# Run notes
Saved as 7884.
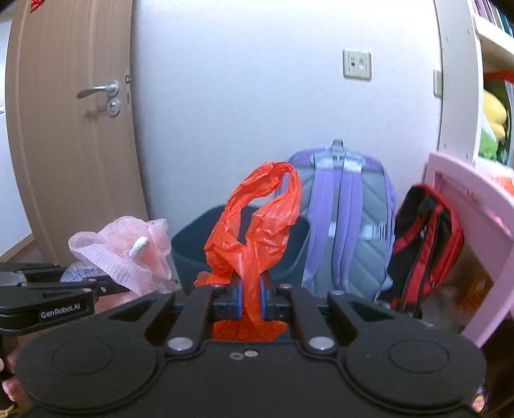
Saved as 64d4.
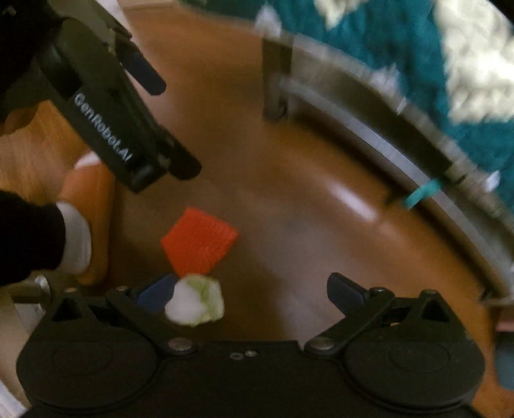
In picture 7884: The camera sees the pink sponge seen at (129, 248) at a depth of 0.193 m.
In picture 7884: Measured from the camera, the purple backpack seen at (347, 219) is 0.569 m away.
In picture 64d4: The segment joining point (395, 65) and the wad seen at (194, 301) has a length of 0.372 m.
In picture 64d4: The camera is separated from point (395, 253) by 0.345 m.
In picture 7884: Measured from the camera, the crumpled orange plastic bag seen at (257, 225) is 0.136 m away.
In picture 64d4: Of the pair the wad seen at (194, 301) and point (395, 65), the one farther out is the wad seen at (194, 301).
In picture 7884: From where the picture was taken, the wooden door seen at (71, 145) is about 0.649 m away.
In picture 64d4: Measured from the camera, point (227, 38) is 0.483 m away.
